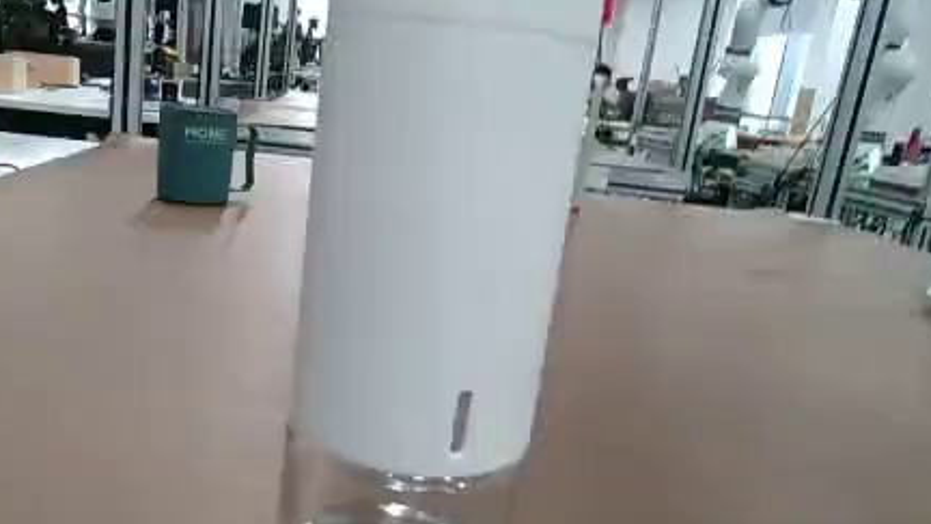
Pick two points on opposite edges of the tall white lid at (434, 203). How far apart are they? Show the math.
True span ≈ 5.7 cm
Opposite edges: (313, 189), (566, 219)
Span in pixels = √((566 − 313)² + (219 − 189)²) = 255 px
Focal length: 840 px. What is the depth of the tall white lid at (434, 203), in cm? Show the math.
Distance = focal length × true span ÷ span in pixels = 840 × 5.7 ÷ 255 = 18.8 cm
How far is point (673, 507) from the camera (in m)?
0.337
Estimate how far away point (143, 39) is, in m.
1.345
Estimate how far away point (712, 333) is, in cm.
61.2
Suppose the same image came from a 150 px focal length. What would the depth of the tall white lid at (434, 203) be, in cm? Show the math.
Distance = focal length × true span ÷ span in pixels = 150 × 5.7 ÷ 255 = 3.4 cm
